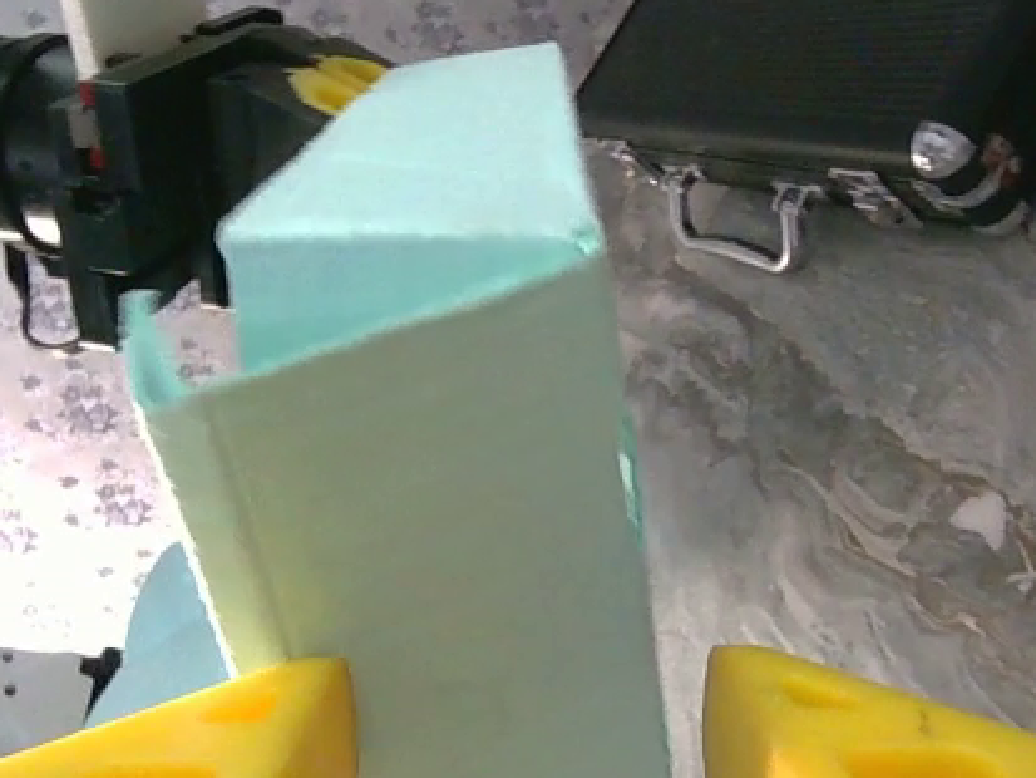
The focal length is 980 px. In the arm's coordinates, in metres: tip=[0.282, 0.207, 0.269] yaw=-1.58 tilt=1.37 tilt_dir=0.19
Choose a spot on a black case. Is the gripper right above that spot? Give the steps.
Black case: at (886, 13)
Going straight down, the gripper lands at: (531, 698)
Error right in the picture: about 0.050 m
Error up in the picture: about 0.346 m
Picture right, in the arm's axes = (cos(yaw), sin(yaw)) = (cos(-1.58), sin(-1.58)) = (-0.009, -1.000)
Picture up, in the arm's axes = (-sin(yaw), cos(yaw)) = (1.000, -0.009)
Move = error right * picture right + error up * picture up = 0.050 * (-0.009, -1.000) + 0.346 * (1.000, -0.009) = (0.346, -0.053) m
Target = tip + move = (0.282, 0.207) + (0.346, -0.053) = (0.628, 0.154) m
Length of the move = sqrt(0.346^2 + (-0.053)^2) = 0.350 m
Lined up (within 0.02 m)? 0.350 >= 0.02, so no
